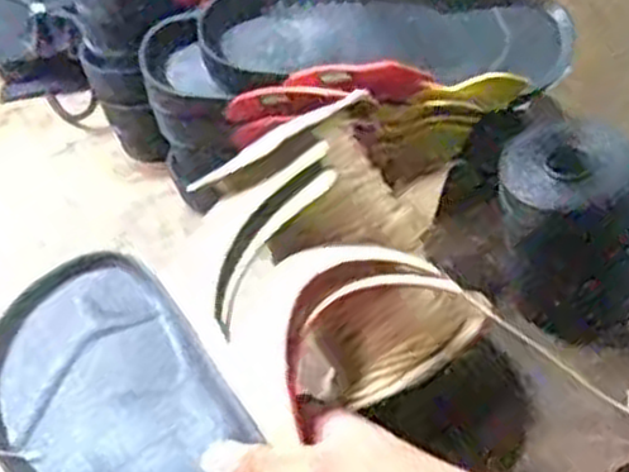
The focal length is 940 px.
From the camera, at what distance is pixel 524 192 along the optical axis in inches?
19.45

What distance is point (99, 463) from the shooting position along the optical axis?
463 millimetres

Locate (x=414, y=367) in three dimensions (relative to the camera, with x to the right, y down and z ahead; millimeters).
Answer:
(53, 66, 488)

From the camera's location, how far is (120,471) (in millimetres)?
458

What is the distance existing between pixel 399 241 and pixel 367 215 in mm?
22

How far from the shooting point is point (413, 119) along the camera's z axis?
1.936 ft

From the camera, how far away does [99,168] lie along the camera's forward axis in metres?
0.744

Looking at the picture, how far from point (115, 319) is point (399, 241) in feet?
0.500

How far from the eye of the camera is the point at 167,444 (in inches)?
18.19

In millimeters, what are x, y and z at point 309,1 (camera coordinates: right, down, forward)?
(-2, -157, 625)

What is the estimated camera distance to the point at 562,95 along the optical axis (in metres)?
1.945

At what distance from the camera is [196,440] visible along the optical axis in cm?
45.9

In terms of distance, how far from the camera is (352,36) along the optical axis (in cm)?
62.1

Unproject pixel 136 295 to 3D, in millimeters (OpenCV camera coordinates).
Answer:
(-90, 29, 529)
